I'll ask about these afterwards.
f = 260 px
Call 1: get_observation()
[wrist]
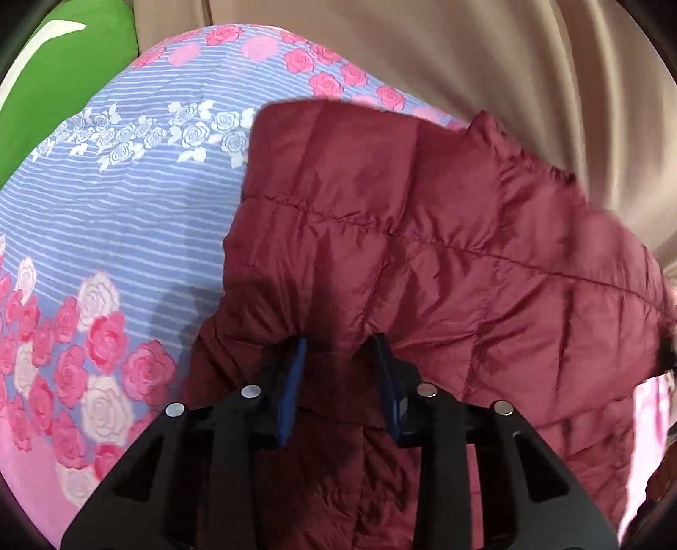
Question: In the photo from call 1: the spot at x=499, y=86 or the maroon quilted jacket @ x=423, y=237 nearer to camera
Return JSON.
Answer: {"result": "maroon quilted jacket @ x=423, y=237"}

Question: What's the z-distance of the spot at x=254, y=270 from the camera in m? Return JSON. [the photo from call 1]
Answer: {"result_m": 0.123}

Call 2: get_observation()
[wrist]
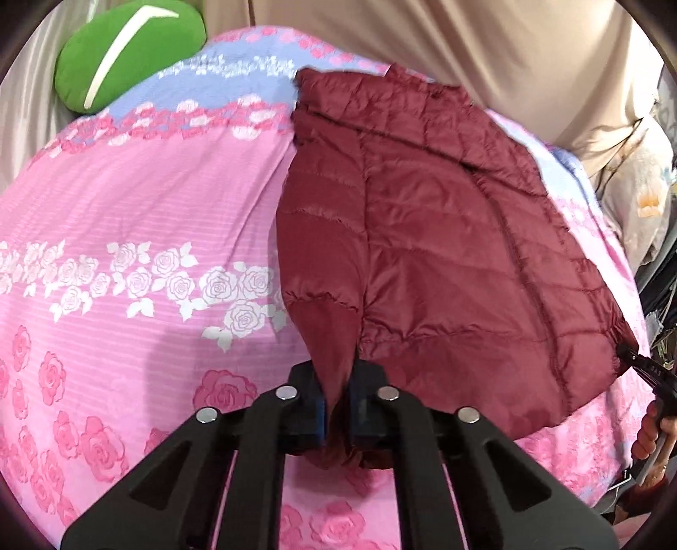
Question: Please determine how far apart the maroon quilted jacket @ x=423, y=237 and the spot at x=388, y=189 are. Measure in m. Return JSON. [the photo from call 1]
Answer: {"result_m": 0.033}

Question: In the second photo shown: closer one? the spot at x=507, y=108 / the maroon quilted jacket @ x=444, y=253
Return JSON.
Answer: {"result": "maroon quilted jacket @ x=444, y=253"}

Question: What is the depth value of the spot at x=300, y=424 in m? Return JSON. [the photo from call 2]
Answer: {"result_m": 0.070}

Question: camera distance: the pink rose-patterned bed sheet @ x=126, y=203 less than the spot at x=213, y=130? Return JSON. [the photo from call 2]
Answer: {"result": true}

